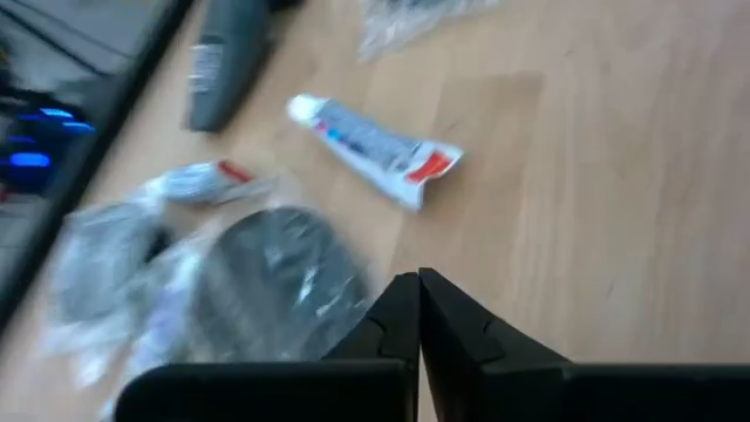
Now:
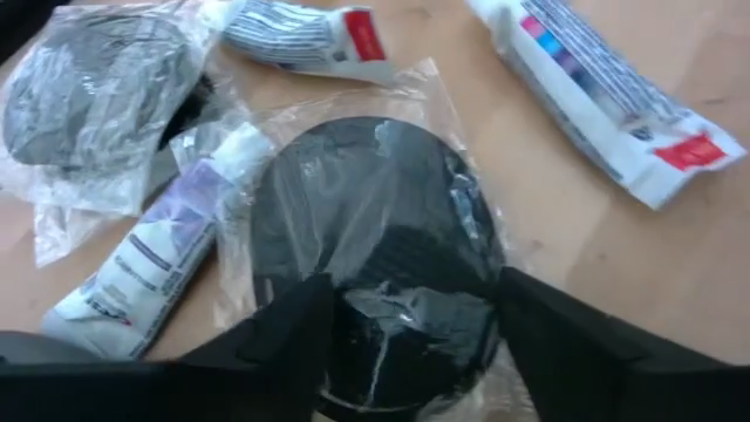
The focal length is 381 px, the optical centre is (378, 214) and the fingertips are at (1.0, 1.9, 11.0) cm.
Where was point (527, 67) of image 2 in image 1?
[334, 150]
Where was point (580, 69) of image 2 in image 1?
[353, 143]
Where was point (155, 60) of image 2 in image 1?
[125, 232]
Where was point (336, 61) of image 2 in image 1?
[227, 190]
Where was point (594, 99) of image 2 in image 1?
[368, 156]
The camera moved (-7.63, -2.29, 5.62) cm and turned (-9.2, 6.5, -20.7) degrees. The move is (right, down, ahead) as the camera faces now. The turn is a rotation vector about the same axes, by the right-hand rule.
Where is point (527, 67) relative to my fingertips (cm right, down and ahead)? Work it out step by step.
Match in image 1: (334, 150)
Lens distortion: small
With the camera's turn undone = (334, 150) rotated by (9.2, -6.5, 20.7) degrees = (326, 64)
Disparity in x = 326 - 527 = -201 px
Pixels from centre = 326 - 378 = -52 px
Depth = (focal length · move right - pixels from centre · move ahead) / disparity = (381 · (-7.63) - (-52) · 5.62) / (-201) = (-2907.03 - (-292.24)) / (-201) = -2614.79 / (-201) = 13.0 cm
Right of the camera = (x - centre x) · depth / focal length = (527 - 378) · 13.0 / 381 = 5.1 cm
Down from the camera = (y - centre y) · depth / focal length = (67 - 214) · 13.0 / 381 = -5.0 cm
From the fingertips = (right, down, depth) - fingertips = (5.1, -5.0, 13.0) - (1.0, 1.9, 11.0) = (4.1, -6.9, 2.0) cm
Between the fingers? no
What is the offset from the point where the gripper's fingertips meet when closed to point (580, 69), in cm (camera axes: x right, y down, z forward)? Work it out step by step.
Match in image 1: (353, 143)
Lens distortion: small
With the camera's turn undone = (353, 143) rotated by (9.2, -6.5, 20.7) degrees = (348, 65)
Disparity in x = 348 - 580 = -232 px
Pixels from centre = 348 - 378 = -30 px
Depth = (focal length · move right - pixels from centre · move ahead) / disparity = (381 · (-7.63) - (-30) · 5.62) / (-232) = (-2907.03 - (-168.6)) / (-232) = -2738.43 / (-232) = 11.8 cm
Right of the camera = (x - centre x) · depth / focal length = (580 - 378) · 11.8 / 381 = 6.3 cm
Down from the camera = (y - centre y) · depth / focal length = (69 - 214) · 11.8 / 381 = -4.5 cm
From the fingertips = (right, down, depth) - fingertips = (6.3, -4.5, 11.8) - (1.0, 1.9, 11.0) = (5.3, -6.4, 0.8) cm
Between the fingers? no
